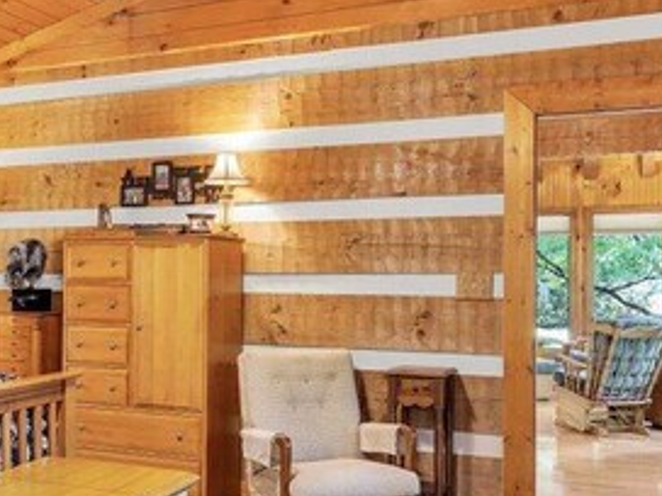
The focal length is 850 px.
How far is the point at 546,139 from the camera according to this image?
7884 mm

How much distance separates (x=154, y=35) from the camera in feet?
16.7

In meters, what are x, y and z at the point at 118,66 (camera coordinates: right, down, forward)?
(-1.33, -1.12, 5.20)

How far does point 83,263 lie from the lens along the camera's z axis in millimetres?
4656

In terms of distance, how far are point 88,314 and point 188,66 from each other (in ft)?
5.23

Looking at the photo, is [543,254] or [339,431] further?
[543,254]

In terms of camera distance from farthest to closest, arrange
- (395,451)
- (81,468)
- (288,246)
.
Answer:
1. (288,246)
2. (395,451)
3. (81,468)

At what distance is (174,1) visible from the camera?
199 inches

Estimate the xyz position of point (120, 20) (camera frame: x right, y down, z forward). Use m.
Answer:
(-1.31, -1.40, 5.19)

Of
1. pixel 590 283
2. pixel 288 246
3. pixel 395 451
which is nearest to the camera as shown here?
pixel 395 451

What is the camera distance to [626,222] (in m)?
10.5

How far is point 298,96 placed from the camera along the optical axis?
15.8 ft

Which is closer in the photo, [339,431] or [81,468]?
[81,468]

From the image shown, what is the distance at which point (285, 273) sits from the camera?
479 cm

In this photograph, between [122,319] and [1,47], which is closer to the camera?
[122,319]

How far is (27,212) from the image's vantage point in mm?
5406

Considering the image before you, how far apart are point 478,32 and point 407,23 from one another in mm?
372

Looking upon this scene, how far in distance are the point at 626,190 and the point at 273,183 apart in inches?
252

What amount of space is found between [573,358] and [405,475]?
446 cm

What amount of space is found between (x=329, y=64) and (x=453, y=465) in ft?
7.37

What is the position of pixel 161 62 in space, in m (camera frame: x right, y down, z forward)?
(-1.03, -1.12, 5.11)

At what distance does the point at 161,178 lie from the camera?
503 centimetres

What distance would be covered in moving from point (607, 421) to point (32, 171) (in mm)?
4997
